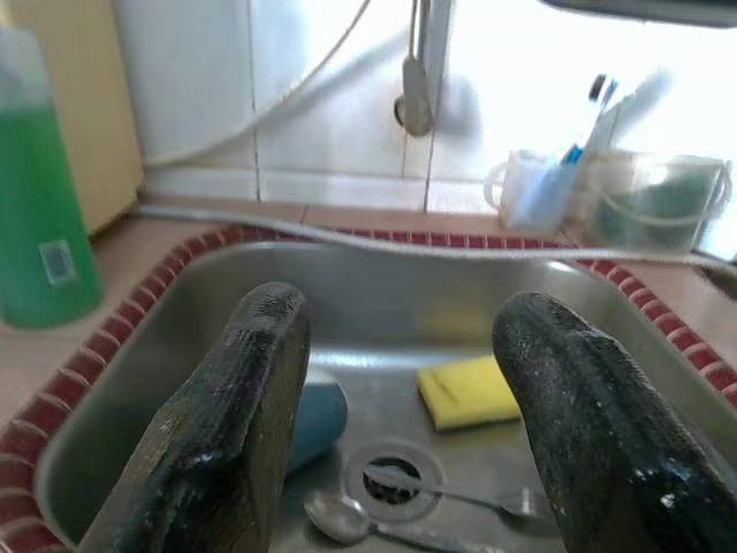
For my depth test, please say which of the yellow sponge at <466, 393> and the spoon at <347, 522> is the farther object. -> the yellow sponge
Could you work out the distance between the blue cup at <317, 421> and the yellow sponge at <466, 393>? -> 6.3 inches
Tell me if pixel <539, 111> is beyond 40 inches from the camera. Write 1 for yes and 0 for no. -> 0
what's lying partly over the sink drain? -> a metal utensil
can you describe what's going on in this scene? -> a gripper with two dark fingers is reaching over a metal kitchen sink edged with red tiles. there's a yellow sponge, a blue-teal cup and some metal utensils in the sink. a bottle of green liquid and a couple of clear or pale containers stand on the counter around it, with a white tiled wall behind.
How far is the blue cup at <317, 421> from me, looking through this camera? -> 14.7 inches
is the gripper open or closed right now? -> the gripper is open, with a clear gap between its two fingers.
